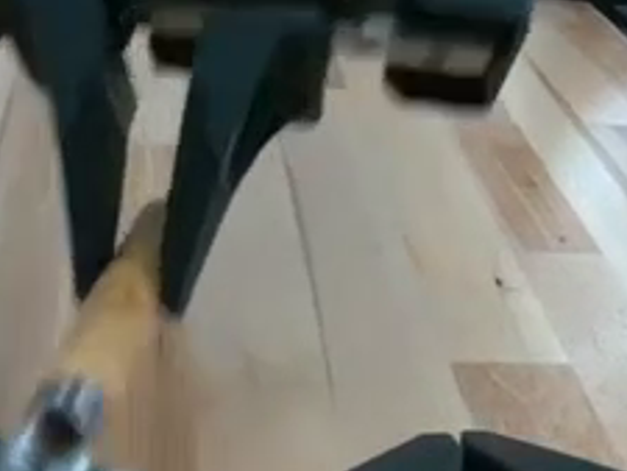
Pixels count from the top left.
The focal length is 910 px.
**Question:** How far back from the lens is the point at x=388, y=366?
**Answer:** 30.2 cm.

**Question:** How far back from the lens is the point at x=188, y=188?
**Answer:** 22.7 cm.

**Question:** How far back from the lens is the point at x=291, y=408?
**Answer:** 27.8 cm.

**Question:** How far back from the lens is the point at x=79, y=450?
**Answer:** 16.8 cm.

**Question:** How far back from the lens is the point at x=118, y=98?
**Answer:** 23.8 cm.

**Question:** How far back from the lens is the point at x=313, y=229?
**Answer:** 36.8 cm.

